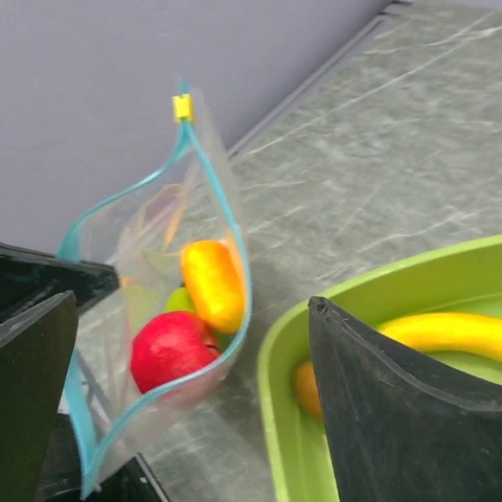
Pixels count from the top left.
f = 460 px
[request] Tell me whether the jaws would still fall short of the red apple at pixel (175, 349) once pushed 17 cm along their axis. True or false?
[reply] false
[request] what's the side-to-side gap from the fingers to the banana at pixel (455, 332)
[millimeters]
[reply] right: 207 mm
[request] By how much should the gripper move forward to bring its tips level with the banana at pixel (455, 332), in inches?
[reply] ~4 in
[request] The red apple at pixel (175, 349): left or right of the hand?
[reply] left
